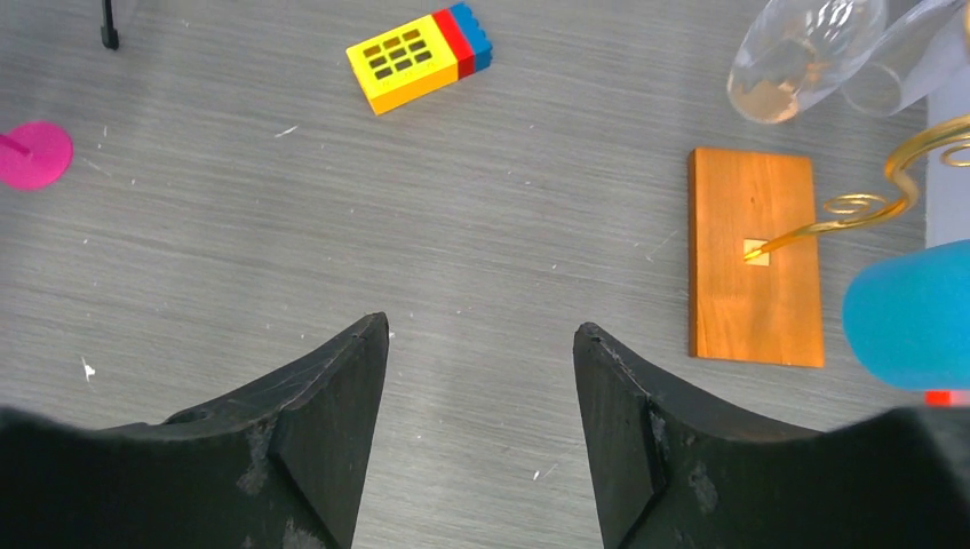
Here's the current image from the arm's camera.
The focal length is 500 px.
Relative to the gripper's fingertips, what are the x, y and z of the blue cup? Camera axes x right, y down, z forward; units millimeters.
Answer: (225, -6, 109)
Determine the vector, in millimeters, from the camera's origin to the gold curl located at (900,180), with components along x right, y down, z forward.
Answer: (264, -61, 313)
